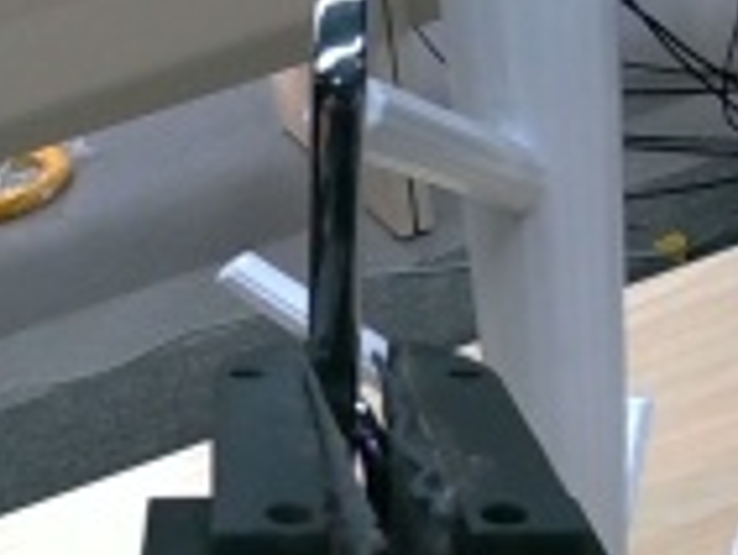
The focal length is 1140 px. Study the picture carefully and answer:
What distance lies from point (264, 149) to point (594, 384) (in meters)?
1.944

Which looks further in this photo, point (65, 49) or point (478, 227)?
point (65, 49)

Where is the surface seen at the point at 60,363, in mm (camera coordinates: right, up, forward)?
(-434, -121, 1557)

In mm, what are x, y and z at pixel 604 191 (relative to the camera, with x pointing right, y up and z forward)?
(30, 11, 152)

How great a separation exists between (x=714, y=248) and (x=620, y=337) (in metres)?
1.586

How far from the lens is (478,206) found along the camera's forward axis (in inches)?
6.01

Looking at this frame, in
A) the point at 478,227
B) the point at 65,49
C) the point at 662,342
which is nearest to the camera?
the point at 478,227

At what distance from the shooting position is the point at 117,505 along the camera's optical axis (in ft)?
1.277

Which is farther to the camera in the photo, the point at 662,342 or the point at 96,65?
the point at 96,65

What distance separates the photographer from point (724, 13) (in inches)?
81.35

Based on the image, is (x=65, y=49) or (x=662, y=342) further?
(x=65, y=49)

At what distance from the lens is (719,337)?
1.387 feet

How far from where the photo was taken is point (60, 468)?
1.366 metres

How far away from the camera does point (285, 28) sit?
1.492 meters

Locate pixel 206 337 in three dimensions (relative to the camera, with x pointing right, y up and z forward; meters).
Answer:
(-0.229, -0.085, 1.576)

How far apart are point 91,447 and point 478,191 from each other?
1322 mm

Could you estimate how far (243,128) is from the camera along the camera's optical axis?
2160mm

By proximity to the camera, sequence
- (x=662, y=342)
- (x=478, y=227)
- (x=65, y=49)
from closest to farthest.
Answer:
(x=478, y=227) < (x=662, y=342) < (x=65, y=49)

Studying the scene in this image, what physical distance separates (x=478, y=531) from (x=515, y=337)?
83mm

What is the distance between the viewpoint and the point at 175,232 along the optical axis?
6.056 feet

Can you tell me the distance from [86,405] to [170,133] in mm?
840

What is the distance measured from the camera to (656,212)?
1803 mm

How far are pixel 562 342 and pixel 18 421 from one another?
1.390m
